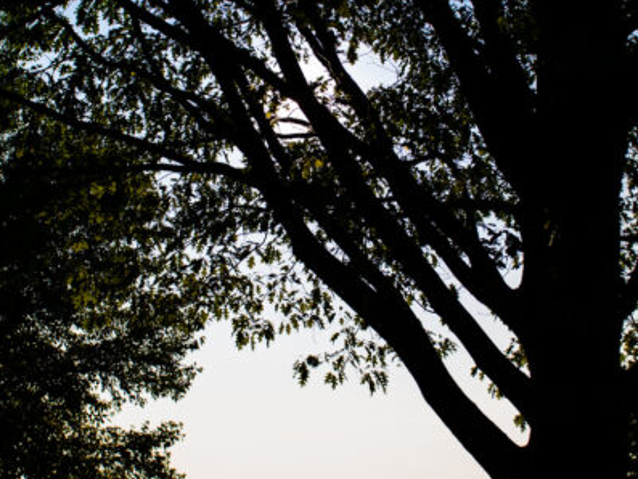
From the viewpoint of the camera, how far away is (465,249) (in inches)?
352

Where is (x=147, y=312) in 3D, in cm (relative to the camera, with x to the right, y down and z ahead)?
(-258, 108, 1301)

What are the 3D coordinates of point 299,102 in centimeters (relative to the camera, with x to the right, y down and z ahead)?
(-21, -148, 922)

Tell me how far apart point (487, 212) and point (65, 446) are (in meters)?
14.7

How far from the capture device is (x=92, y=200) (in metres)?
11.1

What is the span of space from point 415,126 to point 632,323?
606cm

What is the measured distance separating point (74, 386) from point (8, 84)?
10395mm

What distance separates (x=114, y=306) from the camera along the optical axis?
12.8 metres

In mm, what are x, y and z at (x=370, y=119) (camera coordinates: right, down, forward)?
(595, -1406, 10058)

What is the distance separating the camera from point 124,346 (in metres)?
21.0

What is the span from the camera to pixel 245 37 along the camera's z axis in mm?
11833

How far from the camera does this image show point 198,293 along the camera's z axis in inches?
509

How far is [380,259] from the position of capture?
42.9ft

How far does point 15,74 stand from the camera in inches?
441

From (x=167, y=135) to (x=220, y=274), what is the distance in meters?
2.23

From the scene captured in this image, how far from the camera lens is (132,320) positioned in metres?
13.1
